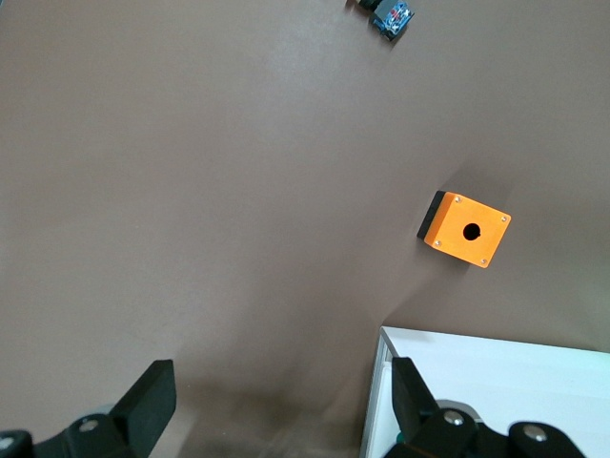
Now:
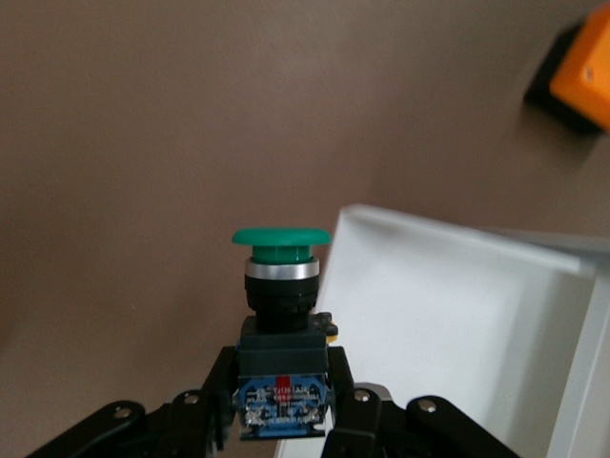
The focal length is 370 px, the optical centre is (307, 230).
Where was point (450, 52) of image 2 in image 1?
[362, 215]
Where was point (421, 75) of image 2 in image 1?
[344, 233]
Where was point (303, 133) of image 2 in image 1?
[273, 278]
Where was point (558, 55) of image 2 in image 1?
[435, 209]
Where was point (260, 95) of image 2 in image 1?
[244, 260]
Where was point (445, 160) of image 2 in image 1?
[367, 281]
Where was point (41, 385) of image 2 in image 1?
hidden
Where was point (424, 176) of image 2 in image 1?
[354, 292]
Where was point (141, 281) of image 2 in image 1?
[192, 370]
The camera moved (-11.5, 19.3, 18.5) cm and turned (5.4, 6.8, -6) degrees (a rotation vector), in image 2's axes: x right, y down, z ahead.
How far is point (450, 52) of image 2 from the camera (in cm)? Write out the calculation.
In image 1: (362, 215)
Lens distortion: small
Without the rotation = (362, 215) rotated by (-5.4, -6.8, 6) degrees = (317, 253)
Parallax in y = 253 - 52 = 201 px
Pixels from centre = 253 - 230 = 23 px
Depth = (focal length * move down - pixels from centre * move ahead) / parallax = (370 * 19.3 - 23 * 18.5) / 201 = (7141 - 425.5) / 201 = 6715.5 / 201 = 33.4 cm
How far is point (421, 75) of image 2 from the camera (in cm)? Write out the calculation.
In image 1: (344, 233)
Lens distortion: small
Without the rotation = (344, 233) rotated by (-5.4, -6.8, 6) degrees = (298, 269)
Parallax in y = 269 - 75 = 194 px
Pixels from centre = 269 - 230 = 39 px
Depth = (focal length * move down - pixels from centre * move ahead) / parallax = (370 * 19.3 - 39 * 18.5) / 194 = (7141 - 721.5) / 194 = 6419.5 / 194 = 33.1 cm
